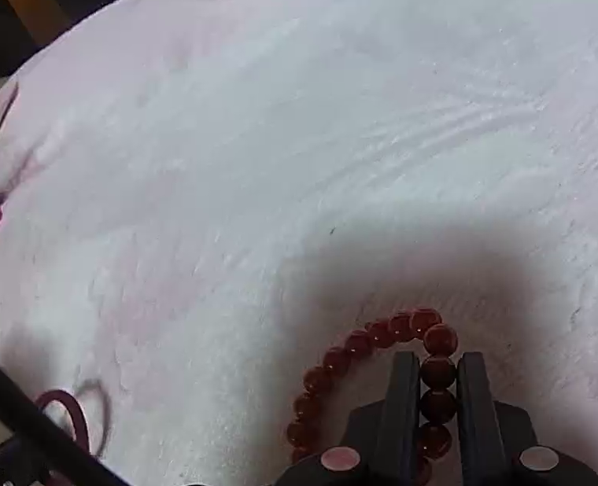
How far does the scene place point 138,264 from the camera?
0.865 feet

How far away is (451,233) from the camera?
171 mm

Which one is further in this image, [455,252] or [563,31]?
[563,31]

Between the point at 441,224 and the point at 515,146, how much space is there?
1.90 inches

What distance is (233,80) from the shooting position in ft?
1.201

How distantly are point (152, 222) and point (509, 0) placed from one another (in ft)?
0.862

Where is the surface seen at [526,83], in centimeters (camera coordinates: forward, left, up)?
(20.3, -10.5, 7.8)

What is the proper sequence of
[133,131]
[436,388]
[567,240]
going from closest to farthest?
[436,388] < [567,240] < [133,131]

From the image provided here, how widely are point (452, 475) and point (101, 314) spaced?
20.8 centimetres

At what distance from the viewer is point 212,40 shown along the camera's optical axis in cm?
47.3

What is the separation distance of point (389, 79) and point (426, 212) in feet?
0.359

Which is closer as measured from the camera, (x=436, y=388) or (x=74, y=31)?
(x=436, y=388)

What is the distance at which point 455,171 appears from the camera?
0.189 meters

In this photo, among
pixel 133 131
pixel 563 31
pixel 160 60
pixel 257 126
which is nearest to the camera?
pixel 563 31

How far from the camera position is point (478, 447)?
7.5cm

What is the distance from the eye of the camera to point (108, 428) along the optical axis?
0.670 feet

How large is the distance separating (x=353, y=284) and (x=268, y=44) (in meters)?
0.277

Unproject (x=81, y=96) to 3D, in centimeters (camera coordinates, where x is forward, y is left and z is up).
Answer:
(53.8, 27.9, 17.3)

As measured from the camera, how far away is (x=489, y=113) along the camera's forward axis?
201 mm

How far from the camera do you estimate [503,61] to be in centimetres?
22.2

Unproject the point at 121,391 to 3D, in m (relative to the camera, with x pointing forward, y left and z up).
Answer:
(0.213, 0.088, -0.068)

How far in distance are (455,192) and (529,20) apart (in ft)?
0.466

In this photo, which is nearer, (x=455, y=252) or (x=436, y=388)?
(x=436, y=388)
